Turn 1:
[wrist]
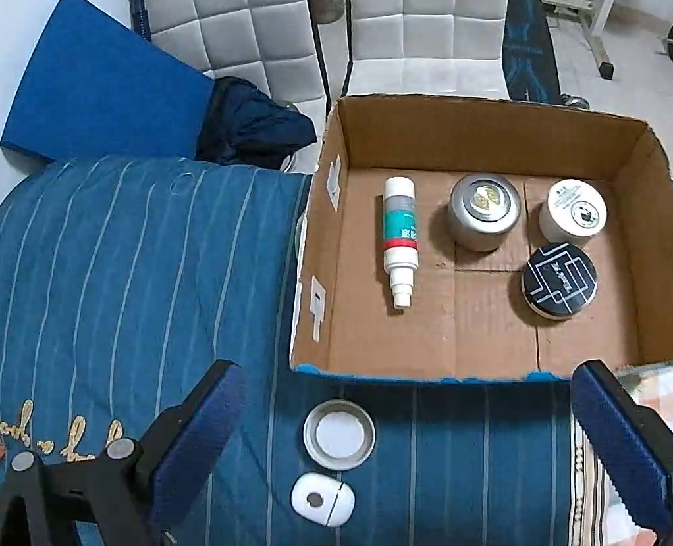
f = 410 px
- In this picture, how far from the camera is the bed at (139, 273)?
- 43.2 cm
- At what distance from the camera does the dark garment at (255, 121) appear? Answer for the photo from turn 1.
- 80.9 cm
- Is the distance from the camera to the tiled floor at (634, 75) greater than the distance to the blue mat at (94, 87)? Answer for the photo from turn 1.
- yes
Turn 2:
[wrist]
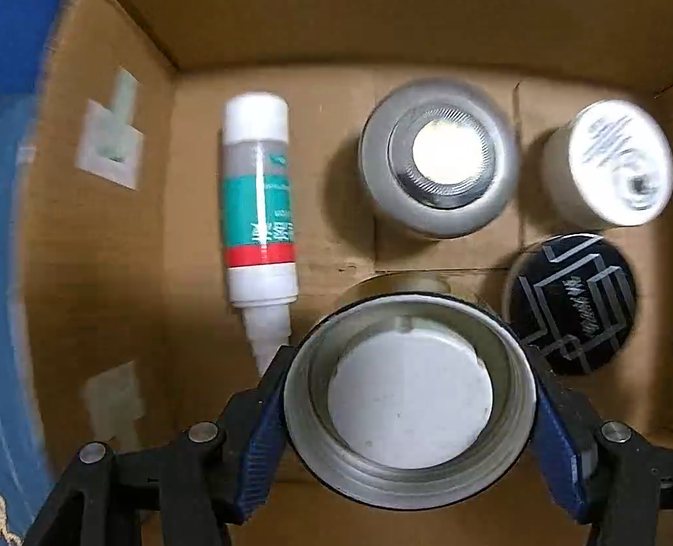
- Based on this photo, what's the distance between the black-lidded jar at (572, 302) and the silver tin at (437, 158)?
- 10.0 cm
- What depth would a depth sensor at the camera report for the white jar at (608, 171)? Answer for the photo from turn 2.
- 16.7 cm
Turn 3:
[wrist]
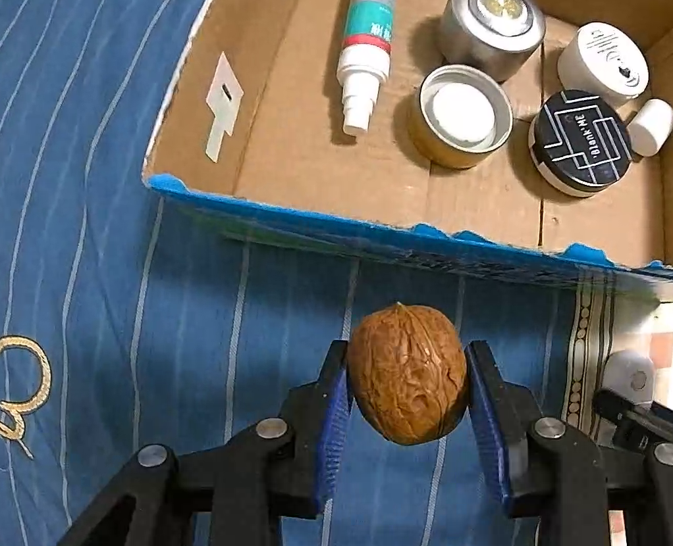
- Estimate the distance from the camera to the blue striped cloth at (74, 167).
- 24.4 cm
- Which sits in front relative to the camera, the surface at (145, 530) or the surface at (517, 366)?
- the surface at (145, 530)
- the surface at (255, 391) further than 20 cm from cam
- yes
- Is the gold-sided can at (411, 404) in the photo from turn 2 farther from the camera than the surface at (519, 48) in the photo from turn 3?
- no
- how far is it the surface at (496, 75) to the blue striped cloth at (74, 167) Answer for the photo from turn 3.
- 31.0 cm
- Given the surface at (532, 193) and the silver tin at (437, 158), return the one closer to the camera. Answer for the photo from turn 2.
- the silver tin at (437, 158)
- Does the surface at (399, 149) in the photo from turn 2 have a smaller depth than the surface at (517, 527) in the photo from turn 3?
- yes
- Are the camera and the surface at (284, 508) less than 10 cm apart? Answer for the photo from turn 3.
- yes
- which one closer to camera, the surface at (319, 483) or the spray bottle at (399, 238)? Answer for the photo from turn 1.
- the surface at (319, 483)
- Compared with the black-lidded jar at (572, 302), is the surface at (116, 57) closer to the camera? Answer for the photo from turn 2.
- yes
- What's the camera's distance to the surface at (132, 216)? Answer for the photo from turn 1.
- 45.6 cm
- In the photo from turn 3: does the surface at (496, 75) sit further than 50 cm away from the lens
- no
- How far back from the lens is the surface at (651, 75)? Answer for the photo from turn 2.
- 17.8 cm
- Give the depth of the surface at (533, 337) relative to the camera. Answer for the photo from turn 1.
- 35.3 cm
